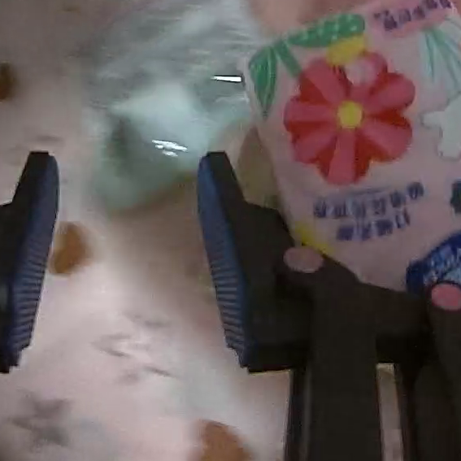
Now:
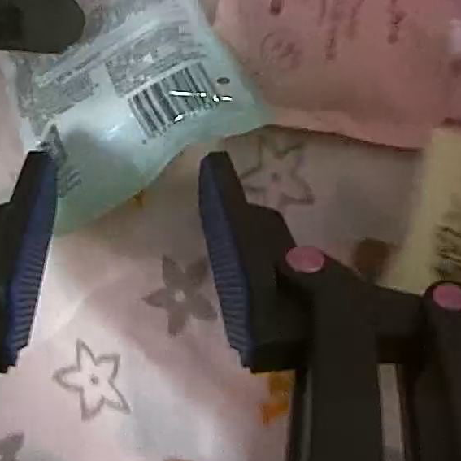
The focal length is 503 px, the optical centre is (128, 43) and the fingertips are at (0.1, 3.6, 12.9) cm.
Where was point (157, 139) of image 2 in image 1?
[202, 127]
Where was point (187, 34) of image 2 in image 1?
[235, 29]
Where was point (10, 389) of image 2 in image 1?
[56, 357]
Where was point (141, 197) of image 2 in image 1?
[184, 180]
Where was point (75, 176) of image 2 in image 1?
[124, 163]
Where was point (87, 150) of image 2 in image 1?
[135, 139]
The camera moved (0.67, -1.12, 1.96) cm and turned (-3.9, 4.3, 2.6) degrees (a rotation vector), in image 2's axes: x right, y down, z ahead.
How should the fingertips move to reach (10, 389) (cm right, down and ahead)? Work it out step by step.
Match in image 1: (56, 357)
Lens distortion: too large to triangulate
Depth ~ 11.8 cm
Right of the camera ~ -3.4 cm
Down from the camera ~ 10.1 cm
Offset = (right, down, depth) - fingertips = (-3.4, 10.1, 11.8) - (0.1, 3.6, 12.9) = (-3.5, 6.5, -1.1) cm
If I closed now, would that point be between the fingertips? no
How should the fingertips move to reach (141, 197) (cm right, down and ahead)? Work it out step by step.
Match in image 1: (184, 180)
Lens distortion: small
Corrected for the turn = (184, 180) rotated by (3.9, -4.3, -2.6) degrees = (151, 141)
Shift in y = 141 - 197 = -56 px
Pixels from centre = 141 - 43 = 98 px
Depth = (focal length * move down - pixels from centre * move ahead) / shift = (503 * (-1.12) - 98 * 1.96) / (-56) = (-563.36 - 192.08) / (-56) = -755.44 / (-56) = 13.5 cm
Right of the camera ~ 0.4 cm
Down from the camera ~ 4.3 cm
Offset = (right, down, depth) - fingertips = (0.4, 4.3, 13.5) - (0.1, 3.6, 12.9) = (0.3, 0.7, 0.6) cm
If I closed now, would that point be between the fingertips? yes
